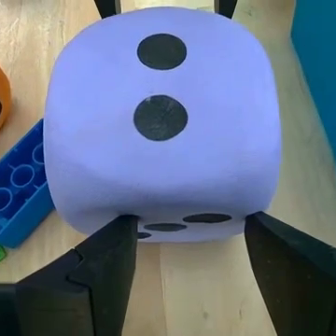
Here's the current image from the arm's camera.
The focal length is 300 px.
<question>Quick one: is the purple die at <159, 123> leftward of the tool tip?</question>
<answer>yes</answer>
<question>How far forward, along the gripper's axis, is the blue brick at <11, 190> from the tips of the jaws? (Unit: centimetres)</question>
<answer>4.6 centimeters</answer>
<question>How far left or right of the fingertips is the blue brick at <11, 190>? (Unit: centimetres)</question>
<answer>left: 8.8 centimeters</answer>
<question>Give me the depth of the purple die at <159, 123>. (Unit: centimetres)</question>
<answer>9.4 centimeters</answer>
